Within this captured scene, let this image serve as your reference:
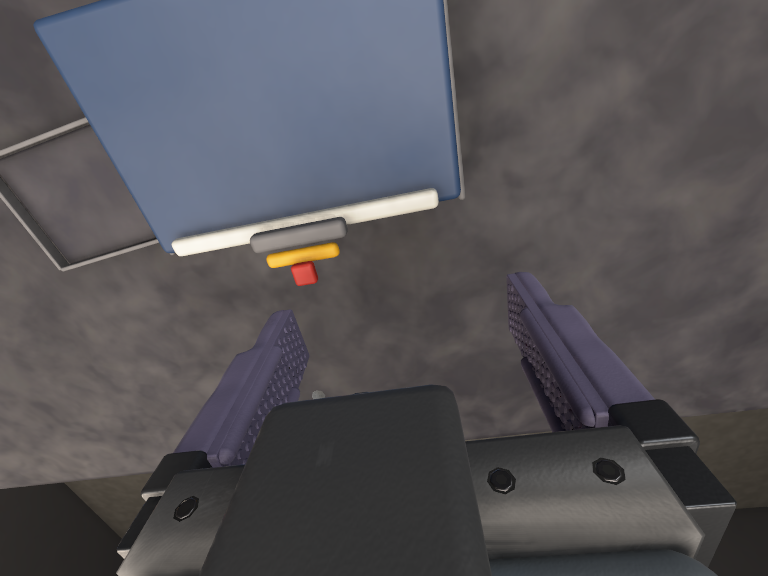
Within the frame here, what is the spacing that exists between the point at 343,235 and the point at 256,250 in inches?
1.86

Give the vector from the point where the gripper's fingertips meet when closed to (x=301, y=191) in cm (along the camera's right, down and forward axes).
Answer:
(-5.1, -6.5, 2.4)

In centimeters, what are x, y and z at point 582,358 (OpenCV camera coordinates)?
(5.4, 1.9, 9.4)

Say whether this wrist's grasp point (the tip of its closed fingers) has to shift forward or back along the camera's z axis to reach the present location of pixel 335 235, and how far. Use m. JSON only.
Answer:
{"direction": "forward", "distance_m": 0.019}

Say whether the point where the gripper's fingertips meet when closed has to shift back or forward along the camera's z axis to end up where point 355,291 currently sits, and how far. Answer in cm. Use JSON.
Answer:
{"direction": "forward", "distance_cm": 11.7}

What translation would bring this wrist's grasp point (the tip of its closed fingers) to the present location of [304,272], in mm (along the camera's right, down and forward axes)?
(-49, -22, 20)

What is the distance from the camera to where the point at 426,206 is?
176 mm

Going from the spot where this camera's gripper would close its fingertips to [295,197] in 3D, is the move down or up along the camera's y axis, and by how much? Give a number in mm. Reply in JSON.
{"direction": "up", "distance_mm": 62}

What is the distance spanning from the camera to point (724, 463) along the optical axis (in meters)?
1.457

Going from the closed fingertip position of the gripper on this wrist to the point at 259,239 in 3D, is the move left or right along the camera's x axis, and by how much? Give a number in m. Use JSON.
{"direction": "left", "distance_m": 0.072}

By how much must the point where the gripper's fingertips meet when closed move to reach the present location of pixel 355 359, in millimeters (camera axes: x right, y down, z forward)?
(-33, 50, 150)

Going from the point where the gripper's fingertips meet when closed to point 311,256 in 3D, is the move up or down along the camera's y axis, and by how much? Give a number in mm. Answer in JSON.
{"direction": "up", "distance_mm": 30}

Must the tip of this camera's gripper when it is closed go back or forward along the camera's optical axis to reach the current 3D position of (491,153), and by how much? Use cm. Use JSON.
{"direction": "forward", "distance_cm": 6.5}

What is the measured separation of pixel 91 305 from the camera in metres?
0.290

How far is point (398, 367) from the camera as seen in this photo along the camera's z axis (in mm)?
311

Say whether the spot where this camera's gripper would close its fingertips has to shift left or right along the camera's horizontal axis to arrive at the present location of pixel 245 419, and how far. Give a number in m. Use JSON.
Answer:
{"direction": "left", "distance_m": 0.049}

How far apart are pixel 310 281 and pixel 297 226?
2.9cm

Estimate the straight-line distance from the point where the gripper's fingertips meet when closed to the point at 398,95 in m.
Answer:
0.102

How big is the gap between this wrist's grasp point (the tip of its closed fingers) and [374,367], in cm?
16.6

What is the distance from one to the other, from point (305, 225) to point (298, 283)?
0.030 metres
